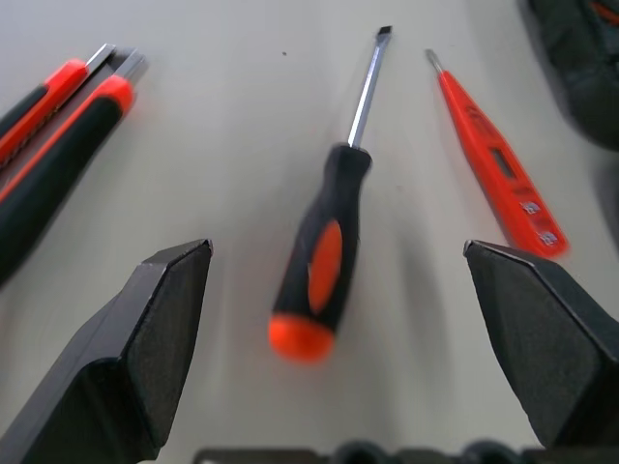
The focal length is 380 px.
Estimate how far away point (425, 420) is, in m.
0.112
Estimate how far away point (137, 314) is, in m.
0.064
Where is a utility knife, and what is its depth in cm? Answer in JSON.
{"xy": [53, 149], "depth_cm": 12.0}
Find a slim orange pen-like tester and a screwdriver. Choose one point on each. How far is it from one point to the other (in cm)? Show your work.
Slim orange pen-like tester: at (493, 159), depth: about 15.4 cm
Screwdriver: at (329, 246), depth: about 11.5 cm
Gap in the image plane: about 7.7 cm
Depth gap = 15.4 - 11.5 = 3.9 cm
Distance = sqrt(gap in the image plane^2 + depth gap^2) = sqrt(7.7^2 + 3.9^2) = 8.6 cm
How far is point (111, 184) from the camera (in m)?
0.132
